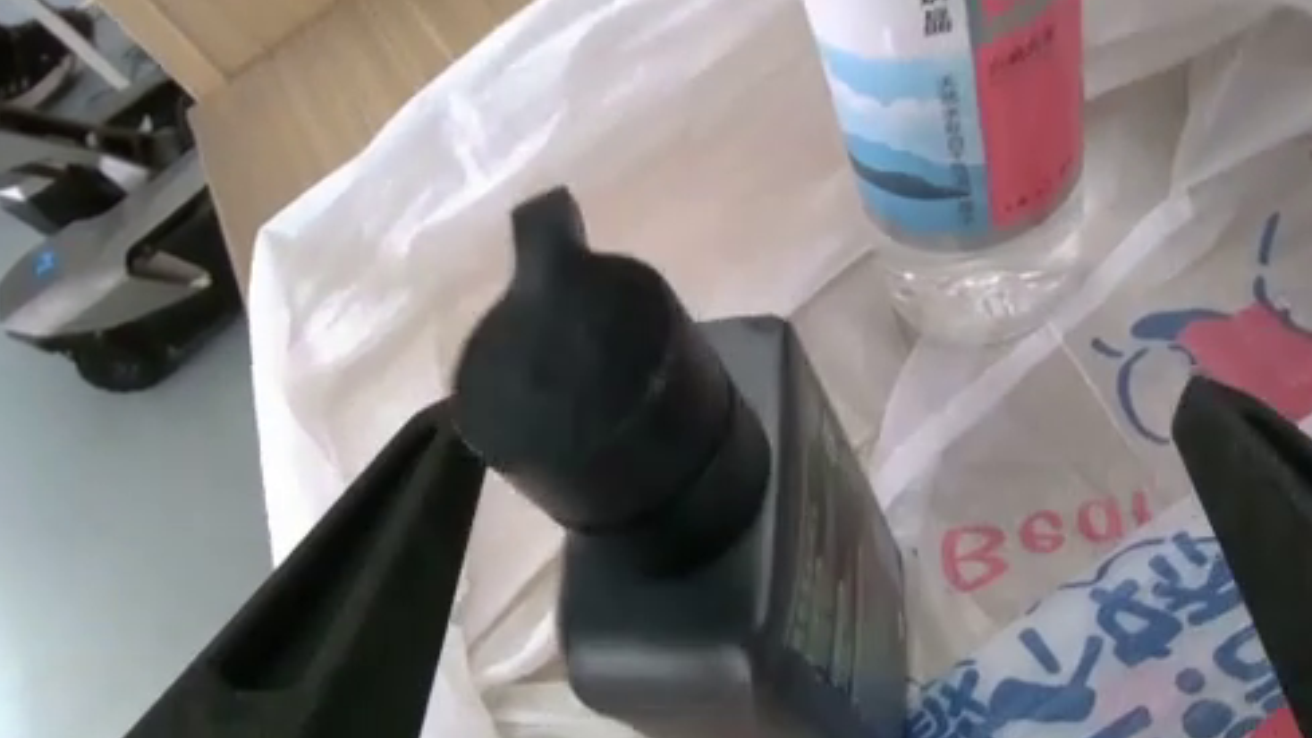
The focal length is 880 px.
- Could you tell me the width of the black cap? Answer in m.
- Side to side, the width of the black cap is about 0.029m.
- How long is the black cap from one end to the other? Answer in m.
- Taking its longest dimension, the black cap measures about 0.043m.
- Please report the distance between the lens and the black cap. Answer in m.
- The black cap is at a depth of 0.100m.
